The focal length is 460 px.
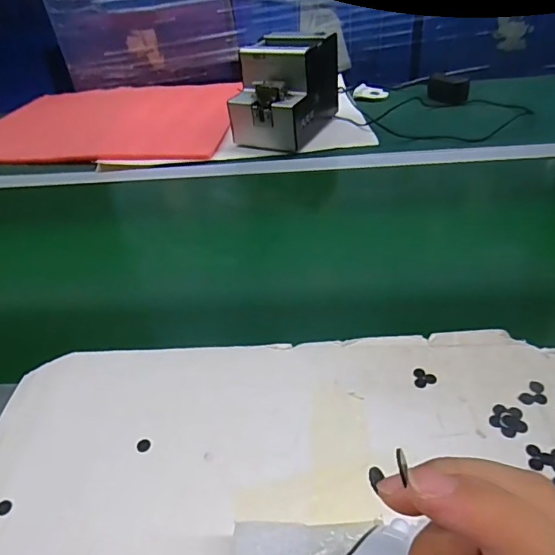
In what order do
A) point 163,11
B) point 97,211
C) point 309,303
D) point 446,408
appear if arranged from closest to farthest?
point 446,408 → point 163,11 → point 309,303 → point 97,211

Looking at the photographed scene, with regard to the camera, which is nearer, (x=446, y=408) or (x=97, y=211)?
(x=446, y=408)

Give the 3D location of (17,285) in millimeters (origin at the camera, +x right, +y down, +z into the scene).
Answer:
(-942, 27, 1661)

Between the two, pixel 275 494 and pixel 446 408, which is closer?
pixel 275 494

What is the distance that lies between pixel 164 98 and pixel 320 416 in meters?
0.920

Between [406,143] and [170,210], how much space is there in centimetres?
72.3

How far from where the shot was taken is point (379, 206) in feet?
4.093

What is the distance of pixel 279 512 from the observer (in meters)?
0.311

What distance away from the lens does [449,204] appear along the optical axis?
1.219 metres

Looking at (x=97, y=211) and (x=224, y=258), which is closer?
(x=224, y=258)

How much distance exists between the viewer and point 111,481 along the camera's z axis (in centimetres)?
34.0

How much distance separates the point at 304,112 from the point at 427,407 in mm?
548

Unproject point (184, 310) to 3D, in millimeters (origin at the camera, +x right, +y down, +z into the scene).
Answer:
(-311, 111, 1540)

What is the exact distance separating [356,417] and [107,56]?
1.048 m

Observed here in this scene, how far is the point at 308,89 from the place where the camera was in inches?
29.42

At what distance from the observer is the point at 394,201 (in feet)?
4.063

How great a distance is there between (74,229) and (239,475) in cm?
145.5

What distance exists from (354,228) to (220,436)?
0.988 m

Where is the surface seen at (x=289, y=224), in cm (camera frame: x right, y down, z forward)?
(3.3, -14.7, 127.2)

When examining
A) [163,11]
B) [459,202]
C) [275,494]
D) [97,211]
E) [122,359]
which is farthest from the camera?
[97,211]

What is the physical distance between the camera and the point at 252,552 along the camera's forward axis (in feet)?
0.849

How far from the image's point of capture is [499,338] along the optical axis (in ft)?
1.333

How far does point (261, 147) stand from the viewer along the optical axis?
0.791 m
